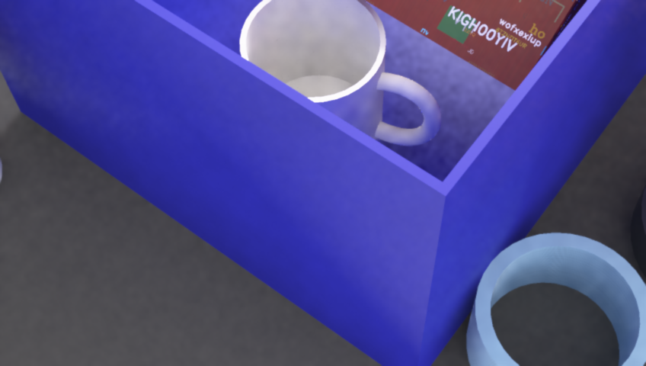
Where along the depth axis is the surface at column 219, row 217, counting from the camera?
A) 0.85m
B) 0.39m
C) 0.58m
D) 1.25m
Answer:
C)
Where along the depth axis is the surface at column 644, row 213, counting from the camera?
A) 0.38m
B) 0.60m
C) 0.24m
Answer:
B)
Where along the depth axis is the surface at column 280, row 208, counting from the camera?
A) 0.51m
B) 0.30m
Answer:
A)
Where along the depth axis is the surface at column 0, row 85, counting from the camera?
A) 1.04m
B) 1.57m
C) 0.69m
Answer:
C)
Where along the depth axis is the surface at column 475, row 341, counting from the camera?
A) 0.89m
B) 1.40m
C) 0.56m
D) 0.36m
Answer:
C)
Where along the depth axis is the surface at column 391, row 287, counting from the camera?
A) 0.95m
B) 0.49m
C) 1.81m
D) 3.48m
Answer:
B)
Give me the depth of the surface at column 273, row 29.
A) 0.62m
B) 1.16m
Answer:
A)
